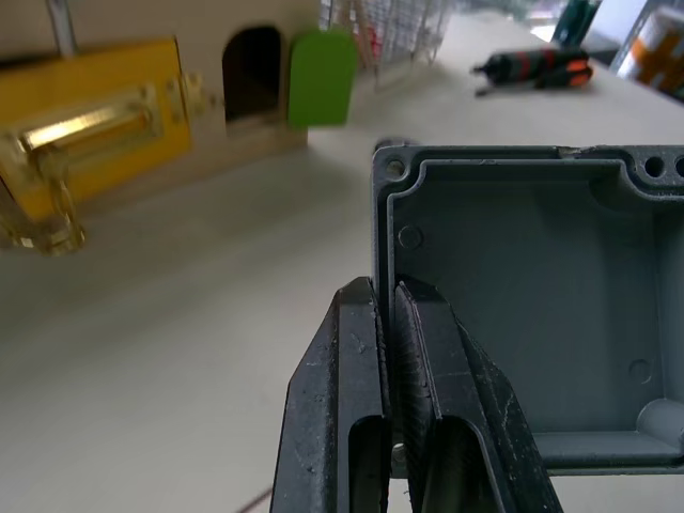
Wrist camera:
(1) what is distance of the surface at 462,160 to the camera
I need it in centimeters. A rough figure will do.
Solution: 10
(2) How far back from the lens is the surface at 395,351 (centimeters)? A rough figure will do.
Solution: 8
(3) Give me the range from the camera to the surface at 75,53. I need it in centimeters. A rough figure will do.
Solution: 19
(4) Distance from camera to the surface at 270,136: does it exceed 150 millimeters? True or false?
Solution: True.
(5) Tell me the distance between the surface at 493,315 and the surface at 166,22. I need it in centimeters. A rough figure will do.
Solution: 21
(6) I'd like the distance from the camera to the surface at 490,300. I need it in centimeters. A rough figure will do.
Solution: 11
